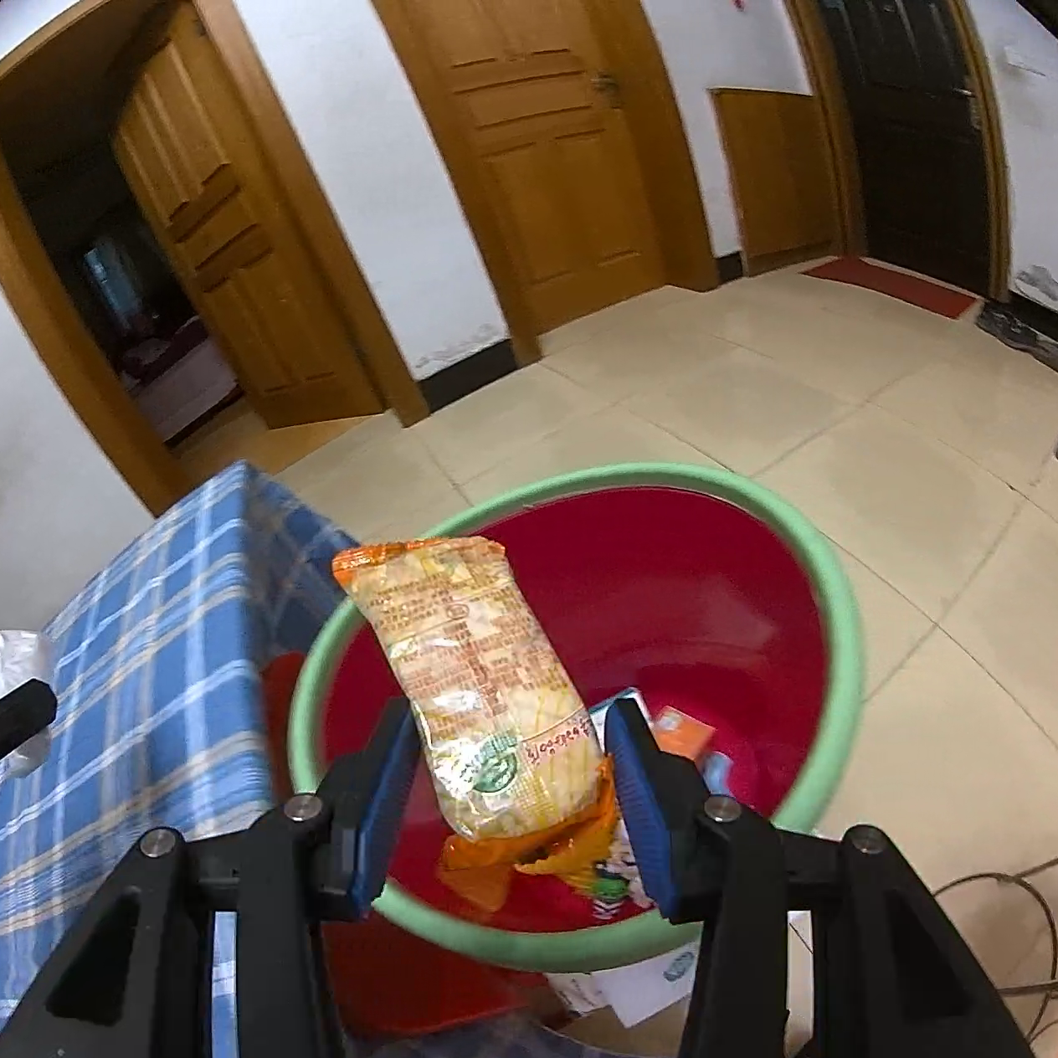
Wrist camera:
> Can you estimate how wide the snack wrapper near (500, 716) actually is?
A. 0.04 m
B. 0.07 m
A
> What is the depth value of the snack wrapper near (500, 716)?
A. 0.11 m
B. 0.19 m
A
